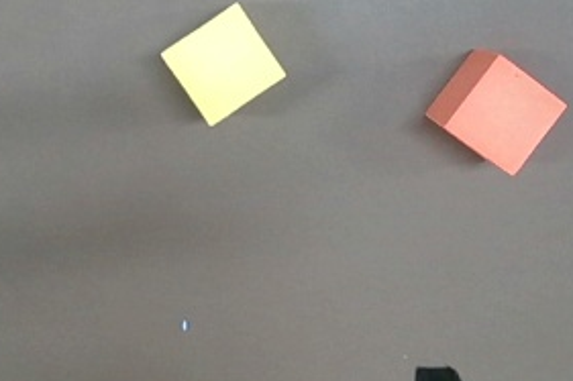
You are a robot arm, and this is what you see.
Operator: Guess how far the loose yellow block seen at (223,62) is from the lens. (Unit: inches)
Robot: Approximately 20.8 inches.
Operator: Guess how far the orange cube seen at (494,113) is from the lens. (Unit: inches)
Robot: Approximately 21.2 inches.
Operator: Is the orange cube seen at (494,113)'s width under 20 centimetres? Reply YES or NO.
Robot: YES
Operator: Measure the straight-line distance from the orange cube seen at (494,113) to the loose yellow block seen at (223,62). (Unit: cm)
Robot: They're about 18.8 centimetres apart.
